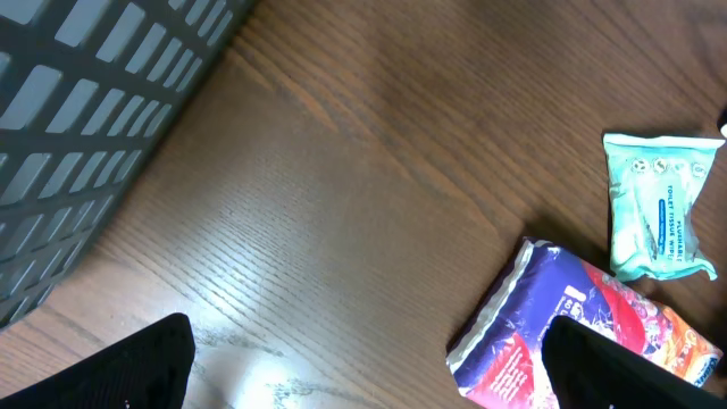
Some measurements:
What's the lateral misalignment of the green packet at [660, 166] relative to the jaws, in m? 0.235m to the right
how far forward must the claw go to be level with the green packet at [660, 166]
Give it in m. 0.206m
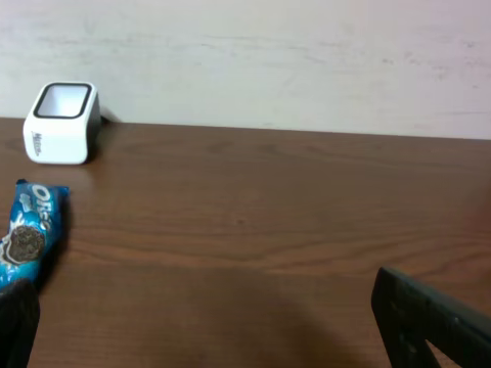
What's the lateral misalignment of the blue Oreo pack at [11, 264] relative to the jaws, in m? 0.154m to the left
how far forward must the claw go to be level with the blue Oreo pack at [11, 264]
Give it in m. 0.145m
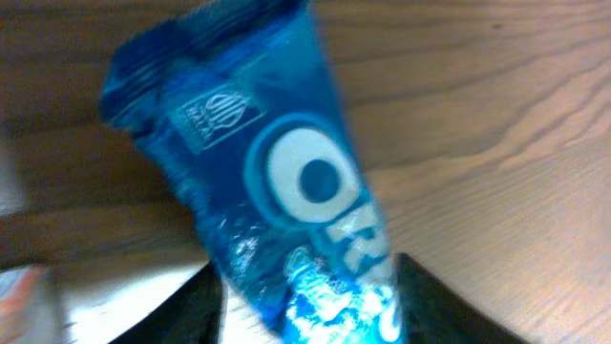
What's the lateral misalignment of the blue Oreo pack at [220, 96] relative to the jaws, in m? 0.017m to the left
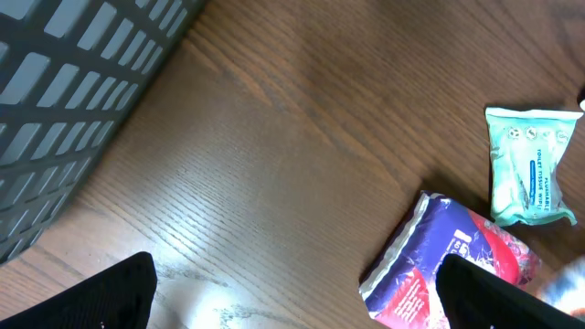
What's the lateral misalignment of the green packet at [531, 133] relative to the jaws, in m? 0.244m to the right
